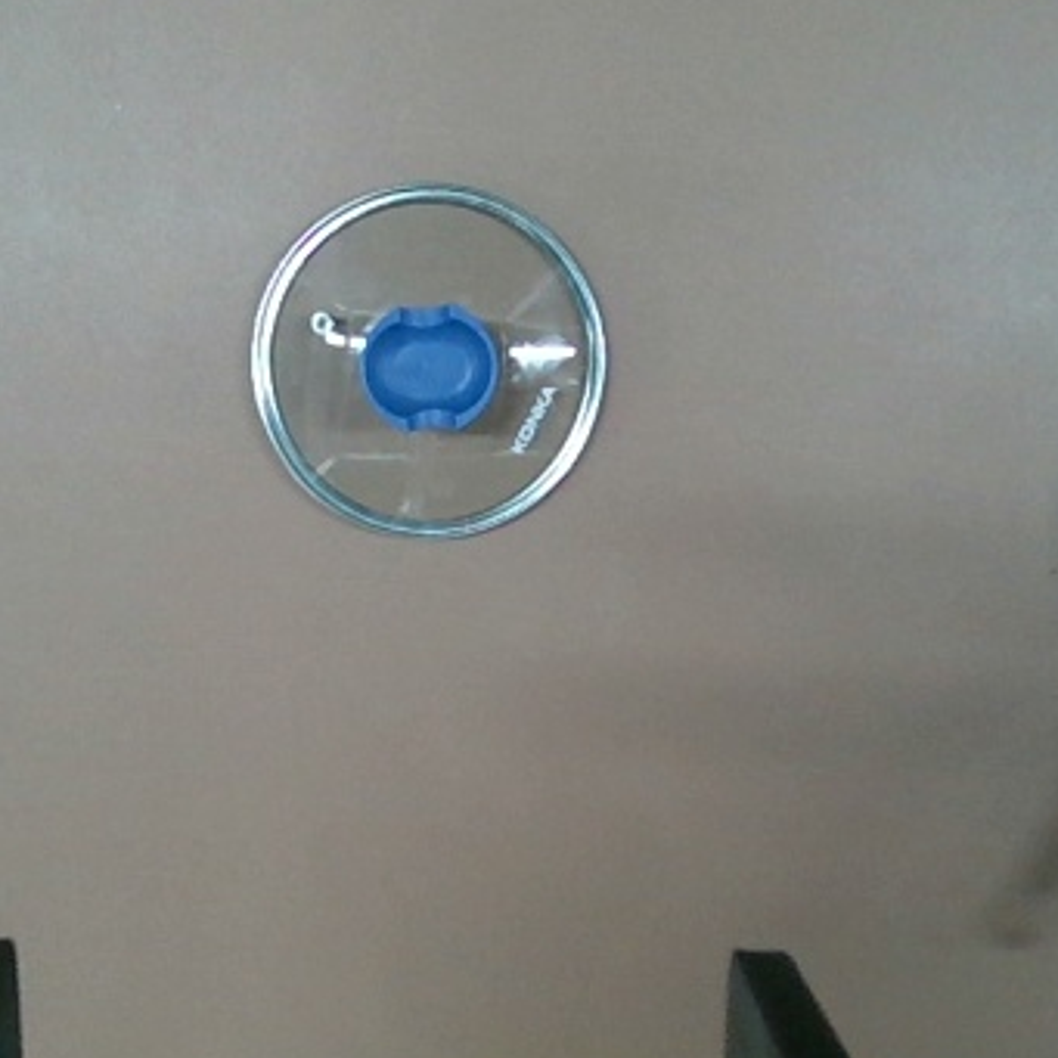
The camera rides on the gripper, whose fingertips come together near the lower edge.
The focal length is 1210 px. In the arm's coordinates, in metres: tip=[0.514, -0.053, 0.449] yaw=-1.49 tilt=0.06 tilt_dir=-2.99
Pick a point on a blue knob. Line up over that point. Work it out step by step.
Blue knob: pixel (429, 358)
Where the gripper would land: (427, 559)
Gap right in the image ≈ 0.004 m
Gap up in the image ≈ 0.100 m
Image right, in the arm's axes = (cos(yaw), sin(yaw)) = (cos(-1.49), sin(-1.49)) = (0.081, -0.997)
Image up, in the arm's axes = (-sin(yaw), cos(yaw)) = (0.997, 0.081)
Move = gap right · image right + gap up · image up = 0.004 · (0.081, -0.997) + 0.100 · (0.997, 0.081) = (0.100, 0.004) m
Target = tip + move = (0.514, -0.053) + (0.100, 0.004) = (0.614, -0.049) m
Distance to move = √(0.100² + 0.004²) = 0.100 m
Lined up already (within 0.02 m)? 0.100 ≥ 0.02, so no
